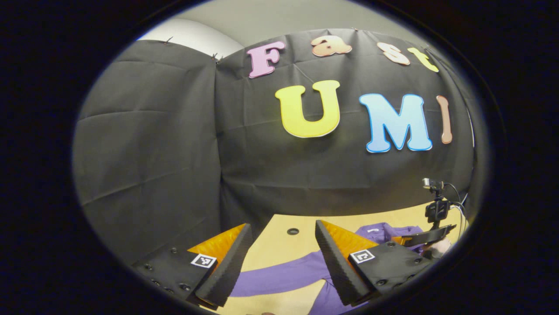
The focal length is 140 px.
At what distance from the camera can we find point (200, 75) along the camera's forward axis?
2.796 feet

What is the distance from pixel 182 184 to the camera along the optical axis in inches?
28.64

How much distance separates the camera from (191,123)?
831 millimetres

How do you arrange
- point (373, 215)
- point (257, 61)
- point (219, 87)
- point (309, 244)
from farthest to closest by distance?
point (219, 87)
point (257, 61)
point (373, 215)
point (309, 244)

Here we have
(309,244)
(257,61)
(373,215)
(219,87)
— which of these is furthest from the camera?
(219,87)

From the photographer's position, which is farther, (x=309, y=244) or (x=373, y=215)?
(x=373, y=215)

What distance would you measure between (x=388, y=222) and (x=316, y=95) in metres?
0.89

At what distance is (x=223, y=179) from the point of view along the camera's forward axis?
3.342ft

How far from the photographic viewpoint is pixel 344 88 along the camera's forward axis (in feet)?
2.03

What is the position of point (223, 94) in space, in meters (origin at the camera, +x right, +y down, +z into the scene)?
(-0.461, -0.614, 0.973)

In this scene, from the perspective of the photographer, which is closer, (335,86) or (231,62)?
(335,86)

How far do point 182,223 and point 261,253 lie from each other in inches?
22.85

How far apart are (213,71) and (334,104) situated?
116.3 cm

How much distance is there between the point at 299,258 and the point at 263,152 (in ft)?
2.23

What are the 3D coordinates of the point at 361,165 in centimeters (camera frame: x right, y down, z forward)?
(40.7, 2.8, 60.6)

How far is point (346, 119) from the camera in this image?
2.056 ft

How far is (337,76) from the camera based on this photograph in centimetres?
63.0

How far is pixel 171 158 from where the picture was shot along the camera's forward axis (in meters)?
0.68

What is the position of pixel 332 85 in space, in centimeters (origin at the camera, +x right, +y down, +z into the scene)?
(30.5, -48.7, 65.0)

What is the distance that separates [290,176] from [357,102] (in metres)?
0.59

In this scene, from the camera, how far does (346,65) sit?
58.7 cm

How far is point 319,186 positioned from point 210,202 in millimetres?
776

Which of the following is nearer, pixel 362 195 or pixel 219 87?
pixel 362 195
